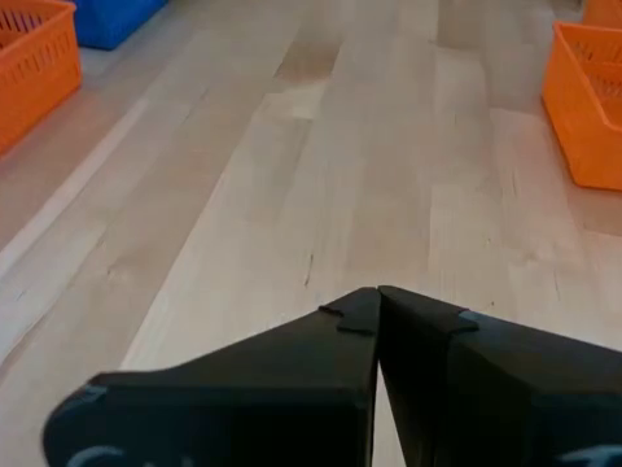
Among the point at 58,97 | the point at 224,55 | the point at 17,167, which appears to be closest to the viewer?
the point at 17,167

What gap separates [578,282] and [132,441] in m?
0.259

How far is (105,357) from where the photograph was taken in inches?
7.87

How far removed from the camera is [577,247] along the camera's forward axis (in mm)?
249

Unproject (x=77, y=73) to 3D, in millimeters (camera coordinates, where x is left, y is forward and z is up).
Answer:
(182, 340, 125)

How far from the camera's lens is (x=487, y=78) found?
0.379 meters

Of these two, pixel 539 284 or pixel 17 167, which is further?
pixel 17 167

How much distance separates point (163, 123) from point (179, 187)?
0.072 m

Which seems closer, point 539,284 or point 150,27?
point 539,284

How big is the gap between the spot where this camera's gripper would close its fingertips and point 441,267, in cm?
14.1

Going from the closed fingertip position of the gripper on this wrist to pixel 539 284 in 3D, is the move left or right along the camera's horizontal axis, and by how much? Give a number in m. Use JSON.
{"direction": "right", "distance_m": 0.113}

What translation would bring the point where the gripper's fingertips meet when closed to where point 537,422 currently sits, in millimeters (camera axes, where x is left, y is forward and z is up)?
(-2, -74, 4)

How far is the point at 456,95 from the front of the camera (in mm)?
359

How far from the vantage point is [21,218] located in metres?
0.256

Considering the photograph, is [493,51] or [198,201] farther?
[493,51]

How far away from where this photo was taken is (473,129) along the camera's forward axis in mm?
326

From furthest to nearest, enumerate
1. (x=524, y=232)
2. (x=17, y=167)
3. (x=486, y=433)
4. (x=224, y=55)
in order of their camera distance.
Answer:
1. (x=224, y=55)
2. (x=17, y=167)
3. (x=524, y=232)
4. (x=486, y=433)

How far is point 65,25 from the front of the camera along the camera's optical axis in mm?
311

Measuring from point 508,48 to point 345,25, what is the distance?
0.562ft

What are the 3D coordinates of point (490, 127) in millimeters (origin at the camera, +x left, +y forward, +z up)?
(-145, 328, 85)

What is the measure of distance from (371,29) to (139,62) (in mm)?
231

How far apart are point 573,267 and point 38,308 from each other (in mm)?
293

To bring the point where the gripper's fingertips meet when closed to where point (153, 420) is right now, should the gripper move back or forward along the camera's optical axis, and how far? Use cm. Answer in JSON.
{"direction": "back", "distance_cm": 7.2}

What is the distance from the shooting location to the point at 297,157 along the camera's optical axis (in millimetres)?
298

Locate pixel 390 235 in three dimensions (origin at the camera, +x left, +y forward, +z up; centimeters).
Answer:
(-4.9, 25.2, -0.1)

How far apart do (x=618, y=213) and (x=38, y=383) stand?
0.347 meters

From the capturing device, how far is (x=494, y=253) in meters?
0.245
